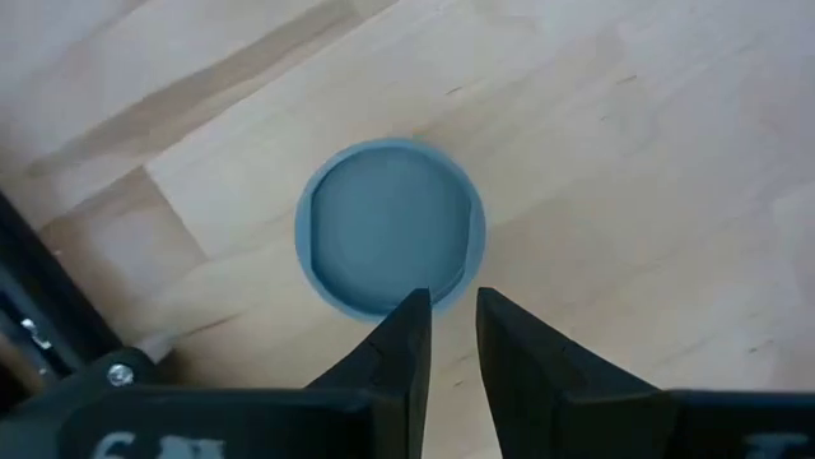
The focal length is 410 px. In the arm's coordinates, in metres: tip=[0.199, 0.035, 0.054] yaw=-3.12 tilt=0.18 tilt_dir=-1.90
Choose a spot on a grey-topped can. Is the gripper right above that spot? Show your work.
Grey-topped can: at (390, 230)
Where the gripper would land: (432, 265)
Gap right in the image: about -0.016 m
Gap up in the image: about 0.012 m
Image right, in the arm's axes = (cos(yaw), sin(yaw)) = (cos(-3.12), sin(-3.12)) = (-1.000, -0.022)
Image up, in the arm's axes = (-sin(yaw), cos(yaw)) = (0.022, -1.000)
Move = gap right * image right + gap up * image up = -0.016 * (-1.000, -0.022) + 0.012 * (0.022, -1.000) = (0.016, -0.012) m
Goal = tip + move = (0.199, 0.035) + (0.016, -0.012) = (0.215, 0.023) m
Distance to move = sqrt(0.016^2 + (-0.012)^2) = 0.02000 m
Lined up (within 0.02 m)? 0.02000 >= 0.02, so no
